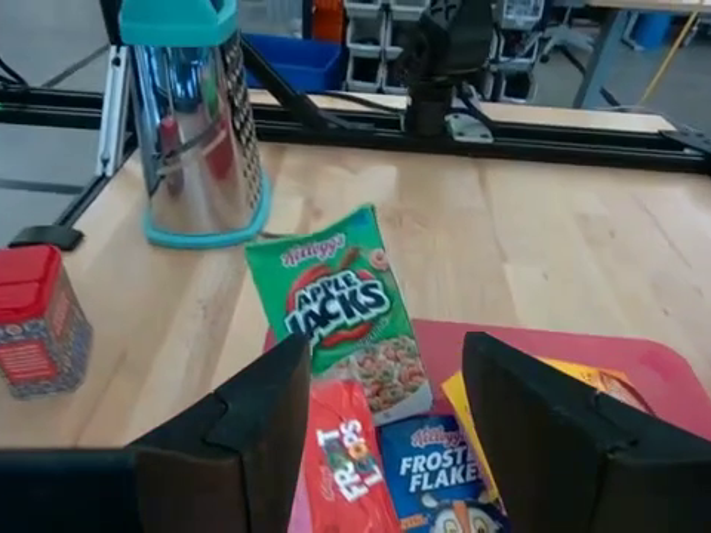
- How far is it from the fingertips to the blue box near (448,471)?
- 178 mm in a straight line.
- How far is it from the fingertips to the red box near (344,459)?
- 80 mm in a straight line.
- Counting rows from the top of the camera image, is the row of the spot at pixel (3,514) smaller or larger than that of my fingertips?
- The row number is larger for the spot at pixel (3,514).
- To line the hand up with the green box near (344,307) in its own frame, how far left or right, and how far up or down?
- The gripper should go 8 mm left and 54 mm down.
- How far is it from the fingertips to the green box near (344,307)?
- 148 mm in a straight line.
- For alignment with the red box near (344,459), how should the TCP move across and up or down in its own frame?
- To center the red box near (344,459) on the tool axis, the gripper moves 8 mm left and 69 mm down.
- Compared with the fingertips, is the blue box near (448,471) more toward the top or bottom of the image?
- The blue box near (448,471) is closer to the bottom edge than the fingertips.
